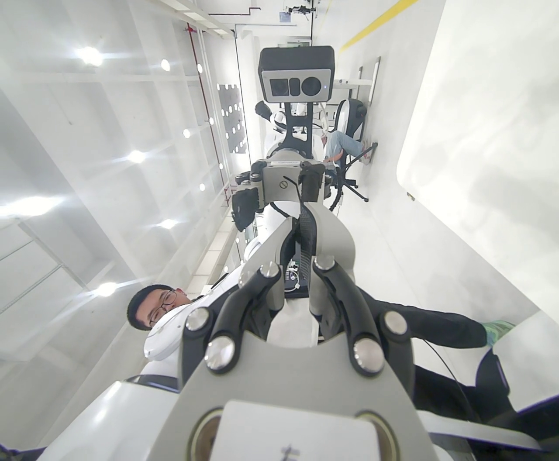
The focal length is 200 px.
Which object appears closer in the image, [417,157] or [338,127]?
[417,157]

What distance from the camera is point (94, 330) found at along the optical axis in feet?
11.181

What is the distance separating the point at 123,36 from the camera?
3.958m

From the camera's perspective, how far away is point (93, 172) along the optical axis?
3482mm

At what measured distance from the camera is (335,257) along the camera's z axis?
0.314ft

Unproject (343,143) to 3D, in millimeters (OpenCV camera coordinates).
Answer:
(546, -822, 2230)

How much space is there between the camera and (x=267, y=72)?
0.166m

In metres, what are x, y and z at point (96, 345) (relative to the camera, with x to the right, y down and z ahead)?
(-3.519, 2.295, 3.422)

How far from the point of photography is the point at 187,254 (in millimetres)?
5336

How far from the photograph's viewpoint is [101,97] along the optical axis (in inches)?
141.97

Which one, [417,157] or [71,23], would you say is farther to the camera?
[71,23]

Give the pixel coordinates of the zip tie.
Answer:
[290,180]

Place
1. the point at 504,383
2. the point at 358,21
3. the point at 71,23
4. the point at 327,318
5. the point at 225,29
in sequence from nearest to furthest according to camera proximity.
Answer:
the point at 327,318
the point at 504,383
the point at 358,21
the point at 71,23
the point at 225,29

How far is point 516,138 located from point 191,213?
616.6cm

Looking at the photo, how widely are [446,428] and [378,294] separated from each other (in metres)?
1.901

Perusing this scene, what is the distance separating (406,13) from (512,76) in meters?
2.224

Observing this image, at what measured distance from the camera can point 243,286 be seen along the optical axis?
83mm

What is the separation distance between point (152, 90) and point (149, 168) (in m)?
1.833
